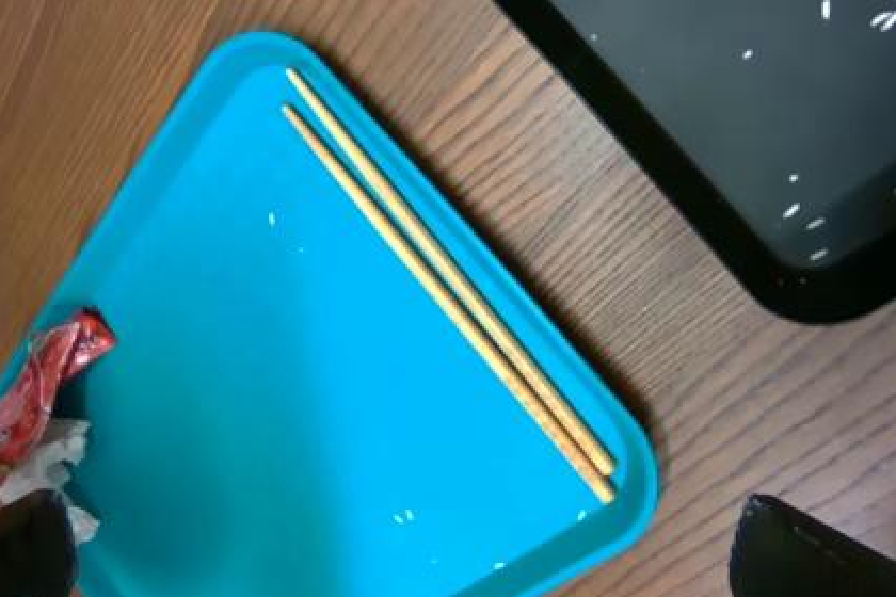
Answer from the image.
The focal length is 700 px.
Operator: how far do the fingers have to go forward to get to the teal tray at (327,485)
Tell me briefly.
Robot: That'd be 9.3 inches.
Operator: Please report the left/right offset of the teal tray at (327,485) from the gripper. Tell me briefly.
Robot: Looks like 1.7 inches left.
Operator: camera to the wooden stick at (378,184) distance pls
Tell me briefly.
Robot: Around 13.0 inches.
Operator: left or right for the wooden stick at (378,184)
Tell me briefly.
Robot: Left for the wooden stick at (378,184).
